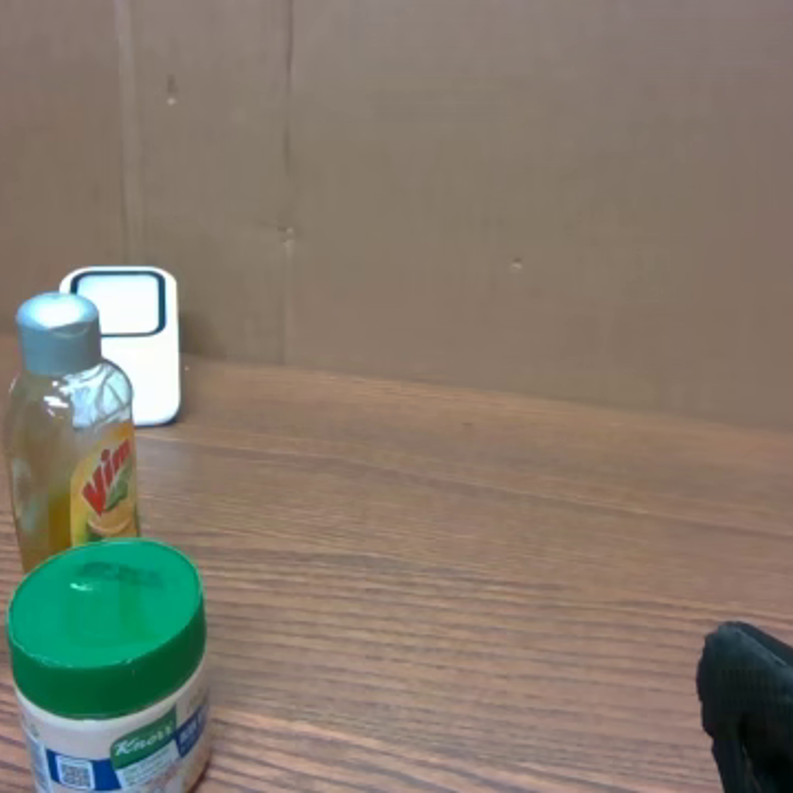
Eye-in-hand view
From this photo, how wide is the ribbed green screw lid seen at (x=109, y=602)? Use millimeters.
62 millimeters

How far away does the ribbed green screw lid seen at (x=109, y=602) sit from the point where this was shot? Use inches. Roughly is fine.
10 inches

